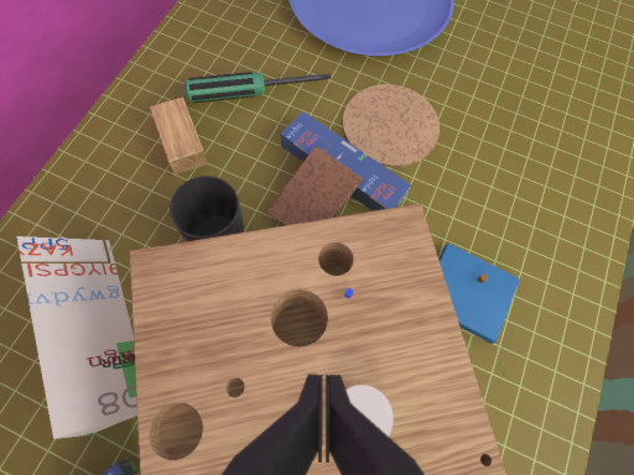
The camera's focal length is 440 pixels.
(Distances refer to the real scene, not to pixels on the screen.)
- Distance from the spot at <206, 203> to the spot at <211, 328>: 12.5 cm
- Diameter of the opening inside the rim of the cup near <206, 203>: 4.7 cm
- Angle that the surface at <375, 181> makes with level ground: 0 deg
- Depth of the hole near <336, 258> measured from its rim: 4.3 cm
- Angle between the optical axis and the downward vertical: 22 deg
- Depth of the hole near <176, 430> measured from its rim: 1.9 cm
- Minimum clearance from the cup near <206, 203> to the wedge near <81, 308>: 6.5 cm
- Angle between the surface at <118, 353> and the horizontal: 48 deg
